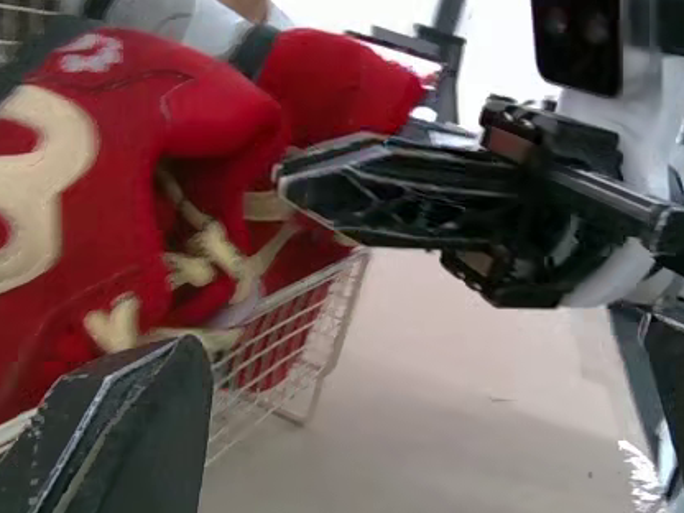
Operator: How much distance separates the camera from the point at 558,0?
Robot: 197 mm
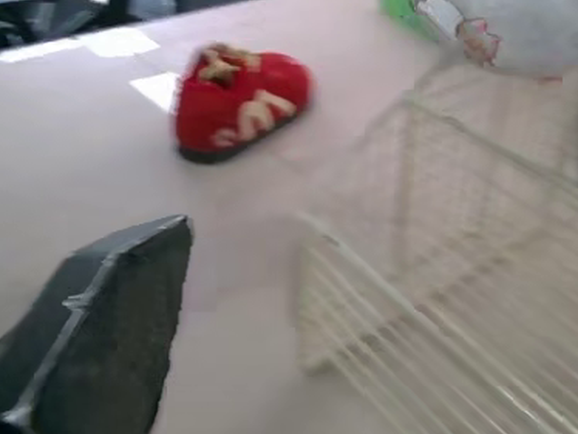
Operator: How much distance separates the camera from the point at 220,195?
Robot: 443 mm
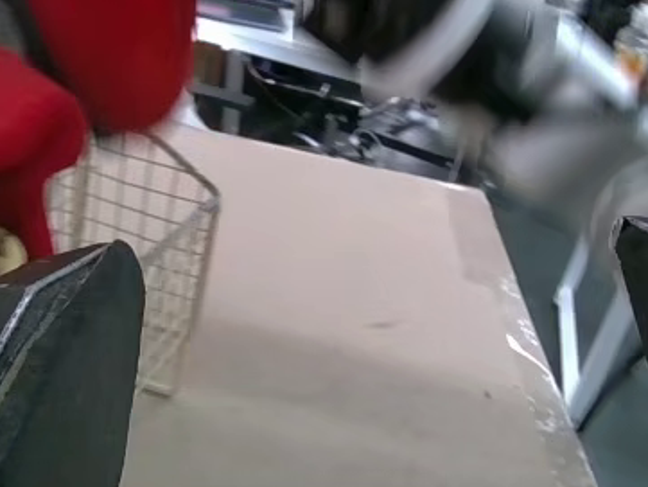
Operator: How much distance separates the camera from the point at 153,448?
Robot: 316 mm
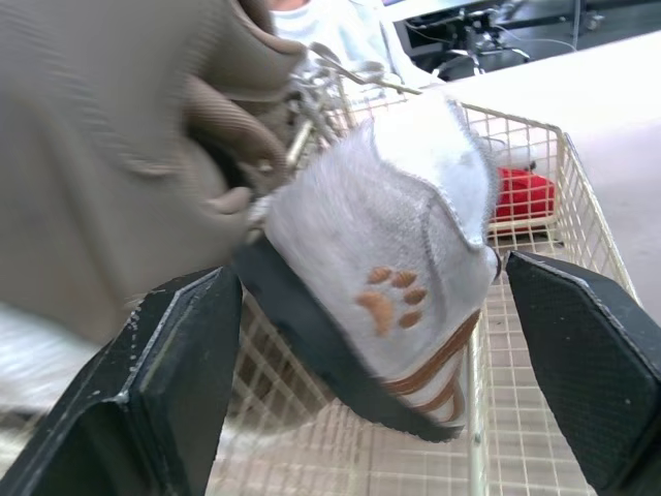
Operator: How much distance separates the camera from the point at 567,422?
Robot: 76 mm
